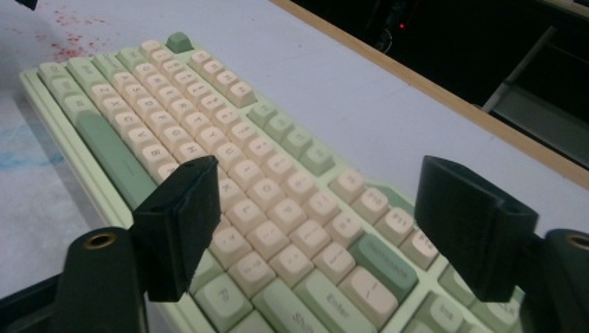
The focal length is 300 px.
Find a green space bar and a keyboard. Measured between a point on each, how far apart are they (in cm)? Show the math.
Green space bar: at (129, 176), depth ≈ 17.0 cm
Keyboard: at (321, 262), depth ≈ 15.8 cm
Difference across the image ≈ 11.6 cm
Depth difference = 17.0 - 15.8 = 1.2 cm
Total distance = √(difference across the image² + depth difference²) = √(11.6² + 1.2²) = 11.7 cm
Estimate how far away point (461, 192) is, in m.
0.08
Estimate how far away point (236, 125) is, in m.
0.21
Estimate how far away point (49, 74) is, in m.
0.22
